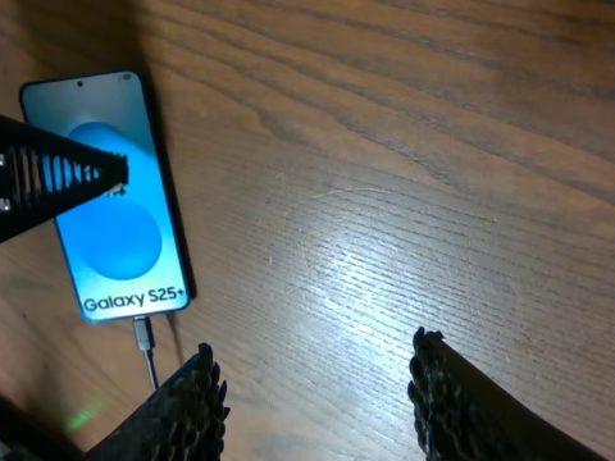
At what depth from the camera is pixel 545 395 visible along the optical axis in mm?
204

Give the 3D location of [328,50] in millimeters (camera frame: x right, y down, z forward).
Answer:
(10, -87, 200)

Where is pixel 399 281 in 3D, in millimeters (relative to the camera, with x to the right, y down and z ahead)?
(48, 26, 219)

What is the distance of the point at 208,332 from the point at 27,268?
0.197m

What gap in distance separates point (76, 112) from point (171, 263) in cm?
10.9

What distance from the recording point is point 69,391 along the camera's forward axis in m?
0.392

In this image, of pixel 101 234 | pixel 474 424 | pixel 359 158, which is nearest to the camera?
pixel 474 424

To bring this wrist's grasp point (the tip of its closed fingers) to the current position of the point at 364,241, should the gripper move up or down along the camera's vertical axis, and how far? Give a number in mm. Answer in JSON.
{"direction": "up", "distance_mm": 29}

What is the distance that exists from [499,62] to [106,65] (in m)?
0.227

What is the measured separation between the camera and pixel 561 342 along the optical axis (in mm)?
194

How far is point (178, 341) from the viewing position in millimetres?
306

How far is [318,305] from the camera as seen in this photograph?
0.802 ft

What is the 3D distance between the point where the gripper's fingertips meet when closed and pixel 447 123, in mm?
140

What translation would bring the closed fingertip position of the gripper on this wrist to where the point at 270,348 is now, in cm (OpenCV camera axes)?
(-2.2, 4.3, 17.5)

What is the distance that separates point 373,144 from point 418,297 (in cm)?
8.2

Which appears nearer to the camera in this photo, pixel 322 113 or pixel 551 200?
pixel 551 200

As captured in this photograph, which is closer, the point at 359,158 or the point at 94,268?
the point at 359,158

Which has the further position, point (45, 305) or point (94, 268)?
point (45, 305)

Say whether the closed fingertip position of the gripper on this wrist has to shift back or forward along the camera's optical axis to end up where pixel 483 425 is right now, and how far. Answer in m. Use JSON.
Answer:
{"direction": "back", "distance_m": 0.035}

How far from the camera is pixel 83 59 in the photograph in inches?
10.45

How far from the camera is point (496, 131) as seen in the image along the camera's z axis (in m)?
0.180

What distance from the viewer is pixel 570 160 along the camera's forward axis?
0.564 feet

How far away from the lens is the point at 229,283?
0.268 meters

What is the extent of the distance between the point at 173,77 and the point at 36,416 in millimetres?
409

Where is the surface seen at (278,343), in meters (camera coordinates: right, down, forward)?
(-0.018, 0.072, 0.265)

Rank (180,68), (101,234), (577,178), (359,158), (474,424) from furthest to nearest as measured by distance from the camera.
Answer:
(101,234)
(180,68)
(359,158)
(577,178)
(474,424)

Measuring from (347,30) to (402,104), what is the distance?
0.142 feet
